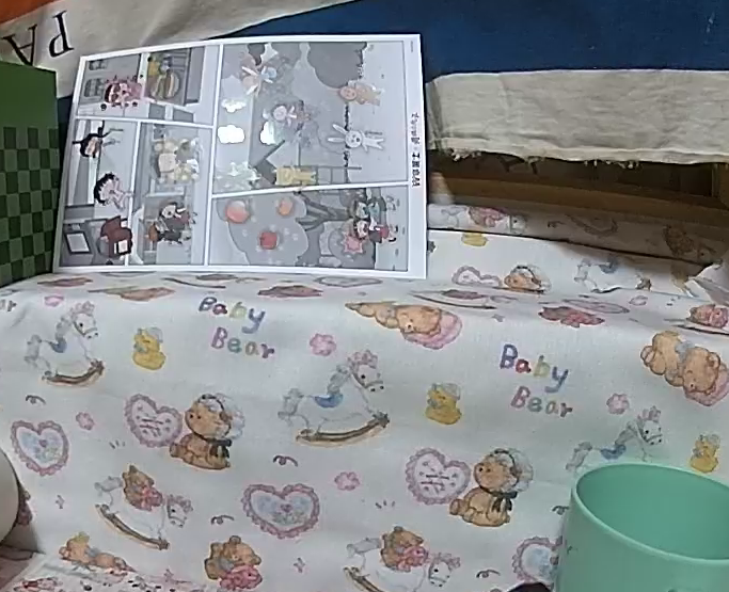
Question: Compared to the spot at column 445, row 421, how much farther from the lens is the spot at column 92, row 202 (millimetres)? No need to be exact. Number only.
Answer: 103

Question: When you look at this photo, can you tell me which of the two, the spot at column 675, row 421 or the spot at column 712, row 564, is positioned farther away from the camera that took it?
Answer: spot at column 675, row 421

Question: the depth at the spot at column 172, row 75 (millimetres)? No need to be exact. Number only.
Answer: 390

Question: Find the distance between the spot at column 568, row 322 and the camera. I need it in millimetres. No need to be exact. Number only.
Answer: 273

